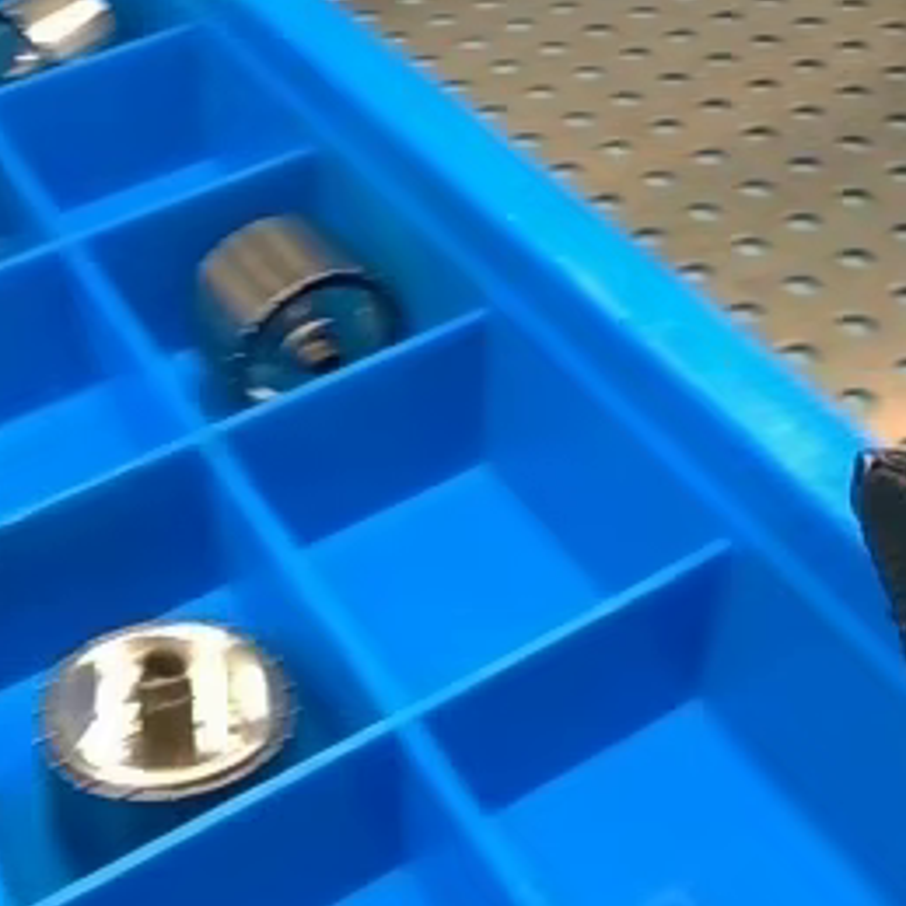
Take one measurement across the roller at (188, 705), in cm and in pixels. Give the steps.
Real span ≈ 3.3 cm
Opposite edges: (54, 773), (276, 662)
Span in the image = sqrt((276 - 54)^2 + (773 - 662)^2) = 248 px
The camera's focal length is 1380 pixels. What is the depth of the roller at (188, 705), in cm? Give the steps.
Distance = focal length * real span / span in the image = 1380 * 3.3 / 248 = 18.4 cm
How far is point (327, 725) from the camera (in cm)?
19.4
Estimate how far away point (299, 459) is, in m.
0.221
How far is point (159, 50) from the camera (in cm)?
29.9
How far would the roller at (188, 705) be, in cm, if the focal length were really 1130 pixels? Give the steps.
Distance = focal length * real span / span in the image = 1130 * 3.3 / 248 = 15.0 cm
